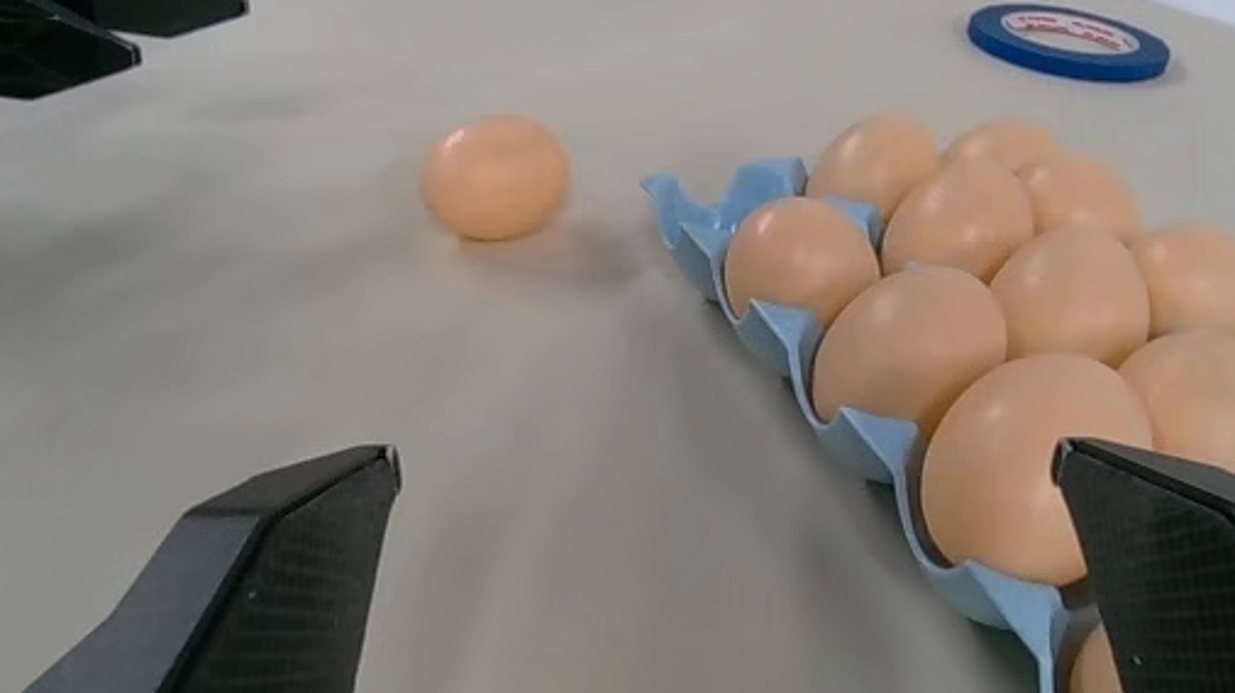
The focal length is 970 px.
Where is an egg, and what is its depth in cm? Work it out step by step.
Pixel: (994, 508)
Opposite edges: (980, 560), (1085, 358)
Size in the image = √((1085 − 980)² + (560 − 358)²) = 228 px
Physical size ≈ 4.9 cm
Distance = focal length × physical size / size in the image = 970 × 4.9 / 228 = 20.8 cm
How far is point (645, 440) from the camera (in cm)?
25.5
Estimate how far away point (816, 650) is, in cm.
20.2
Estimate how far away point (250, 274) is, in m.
0.31
